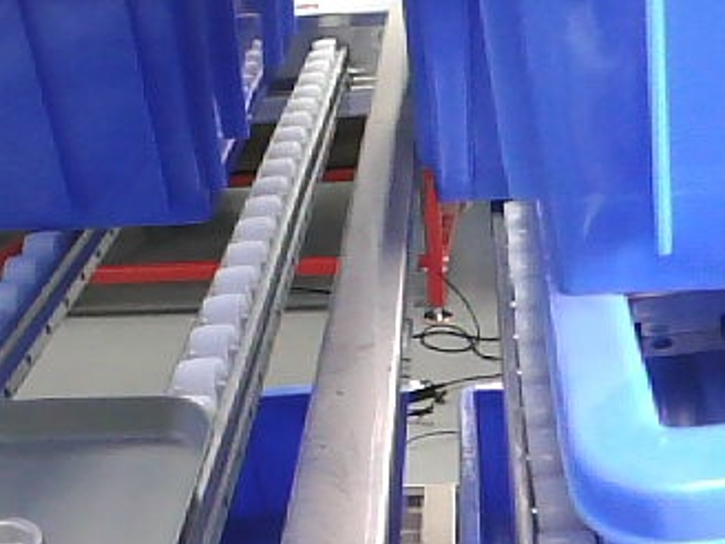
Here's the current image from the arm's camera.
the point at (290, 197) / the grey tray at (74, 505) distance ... 0.42 m
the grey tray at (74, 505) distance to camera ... 0.42 m
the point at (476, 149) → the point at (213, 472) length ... 0.28 m
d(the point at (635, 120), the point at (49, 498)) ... 0.30 m
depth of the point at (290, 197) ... 0.81 m
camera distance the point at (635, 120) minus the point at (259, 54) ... -0.73 m
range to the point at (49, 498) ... 0.43 m
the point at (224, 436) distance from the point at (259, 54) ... 0.55 m
